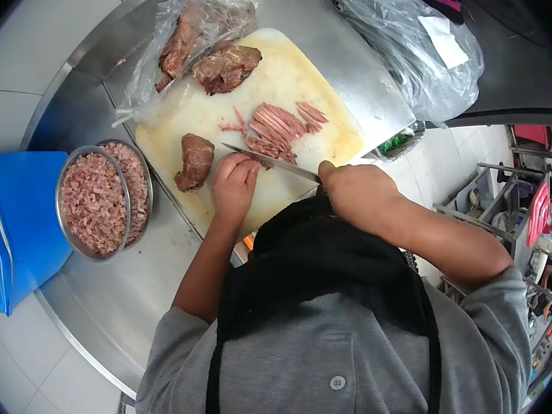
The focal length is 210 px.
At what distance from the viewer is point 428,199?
130.7 cm

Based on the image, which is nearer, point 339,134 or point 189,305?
point 189,305

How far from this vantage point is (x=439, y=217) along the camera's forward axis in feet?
0.649

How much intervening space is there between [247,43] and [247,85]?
0.101 meters

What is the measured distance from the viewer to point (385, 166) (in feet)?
4.257

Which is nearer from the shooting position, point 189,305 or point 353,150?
point 189,305

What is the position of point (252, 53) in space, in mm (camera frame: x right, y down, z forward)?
(-41, -288, 318)

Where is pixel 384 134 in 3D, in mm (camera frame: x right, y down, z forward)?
(251, -168, 426)

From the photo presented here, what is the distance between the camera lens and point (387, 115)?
16.25 inches

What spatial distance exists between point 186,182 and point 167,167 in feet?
0.222

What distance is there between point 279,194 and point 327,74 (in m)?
0.287

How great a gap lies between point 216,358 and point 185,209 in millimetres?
326

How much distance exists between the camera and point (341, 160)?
40.2cm

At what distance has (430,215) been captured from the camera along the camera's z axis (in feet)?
0.662

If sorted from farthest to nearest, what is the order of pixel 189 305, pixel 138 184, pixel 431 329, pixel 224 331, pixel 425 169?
1. pixel 425 169
2. pixel 138 184
3. pixel 189 305
4. pixel 224 331
5. pixel 431 329

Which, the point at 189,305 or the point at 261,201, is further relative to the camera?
the point at 261,201

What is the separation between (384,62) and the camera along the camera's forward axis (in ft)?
1.255

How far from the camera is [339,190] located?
0.249 meters

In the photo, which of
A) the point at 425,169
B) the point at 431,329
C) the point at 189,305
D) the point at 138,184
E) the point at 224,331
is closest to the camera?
the point at 431,329

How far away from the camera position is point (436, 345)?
115 mm

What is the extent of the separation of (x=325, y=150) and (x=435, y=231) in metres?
0.260

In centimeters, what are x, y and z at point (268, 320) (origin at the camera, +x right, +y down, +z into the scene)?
(-0.7, 11.9, 20.0)

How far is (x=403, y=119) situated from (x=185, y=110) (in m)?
0.487
